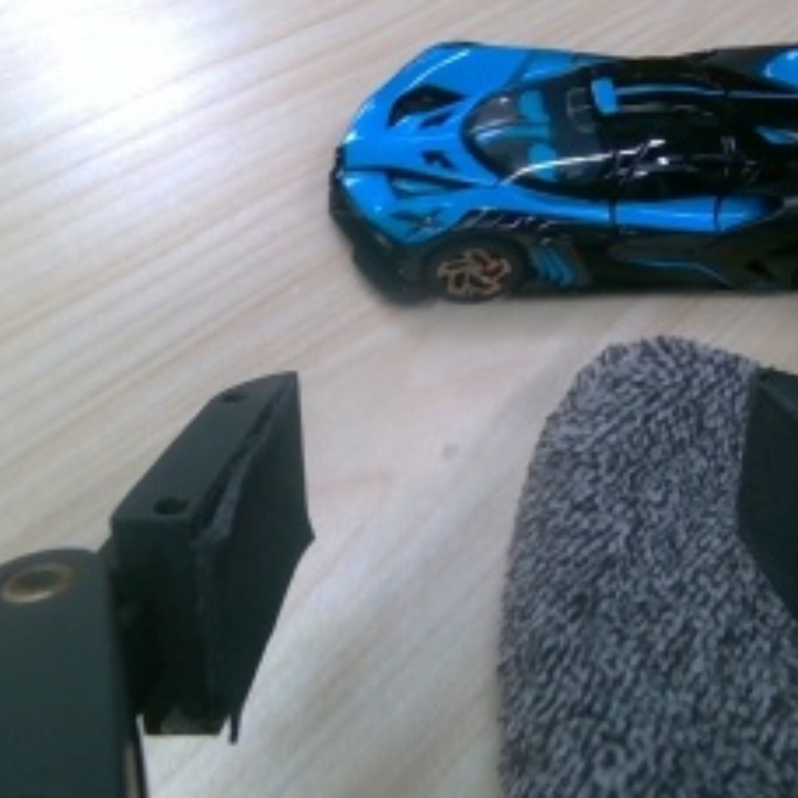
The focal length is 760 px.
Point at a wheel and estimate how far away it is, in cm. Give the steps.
Pixel: (474, 267)
Edge pixels: (428, 269), (523, 269)
Apparent size = 523 − 428 = 95 px
Physical size ≈ 2.2 cm
Depth = focal length × physical size / apparent size = 760 × 2.2 / 95 = 17.6 cm
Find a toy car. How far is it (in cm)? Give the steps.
Pixel: (754, 166)
Edge pixels: (650, 59), (663, 286)
Apparent size = √((663 − 650)² + (286 − 59)²) = 227 px
Physical size ≈ 5.5 cm
Depth = focal length × physical size / apparent size = 760 × 5.5 / 227 = 18.4 cm
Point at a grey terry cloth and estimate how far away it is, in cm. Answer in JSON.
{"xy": [677, 698], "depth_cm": 10.1}
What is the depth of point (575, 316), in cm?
18.3
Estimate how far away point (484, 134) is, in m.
0.181
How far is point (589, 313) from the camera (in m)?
0.184
